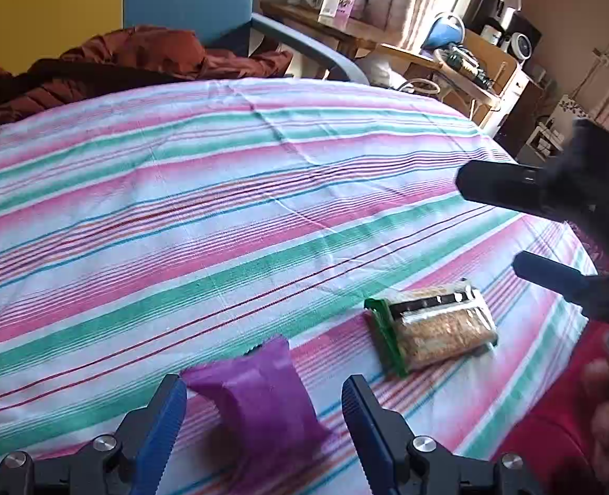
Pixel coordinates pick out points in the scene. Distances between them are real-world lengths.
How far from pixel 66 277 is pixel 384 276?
0.713 feet

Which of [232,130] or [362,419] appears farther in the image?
[232,130]

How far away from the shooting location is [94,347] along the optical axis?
137 millimetres

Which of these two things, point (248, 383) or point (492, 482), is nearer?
point (492, 482)

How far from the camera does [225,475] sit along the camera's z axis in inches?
4.64

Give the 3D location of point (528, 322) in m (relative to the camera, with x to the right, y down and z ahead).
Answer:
(0.226, 0.063, 0.258)

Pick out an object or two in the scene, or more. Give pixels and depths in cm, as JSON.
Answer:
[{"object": "small crumpled purple foil packet", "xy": [265, 413], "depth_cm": 11.7}]

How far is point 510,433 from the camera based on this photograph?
0.174 metres

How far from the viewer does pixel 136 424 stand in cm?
7.3

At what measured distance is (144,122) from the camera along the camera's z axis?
27.9cm

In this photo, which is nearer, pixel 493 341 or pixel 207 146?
pixel 493 341

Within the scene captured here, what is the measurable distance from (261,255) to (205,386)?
0.107 metres

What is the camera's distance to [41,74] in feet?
1.014

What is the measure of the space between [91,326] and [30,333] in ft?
0.131

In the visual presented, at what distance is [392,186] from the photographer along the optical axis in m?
0.322

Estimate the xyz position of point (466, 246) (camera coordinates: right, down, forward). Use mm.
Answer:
(163, -5, 297)

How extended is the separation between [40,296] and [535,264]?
31.7 centimetres

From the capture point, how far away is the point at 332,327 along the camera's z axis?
0.191 meters
